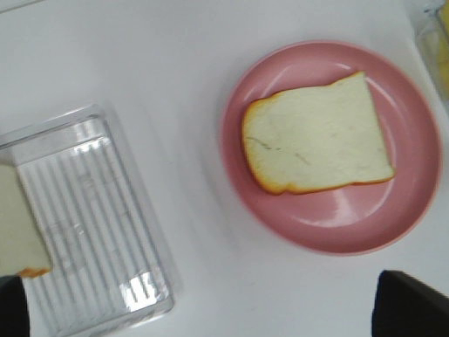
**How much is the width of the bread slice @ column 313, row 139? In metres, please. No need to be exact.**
Around 0.13 m across.

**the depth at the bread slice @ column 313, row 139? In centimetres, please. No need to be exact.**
Roughly 41 cm.

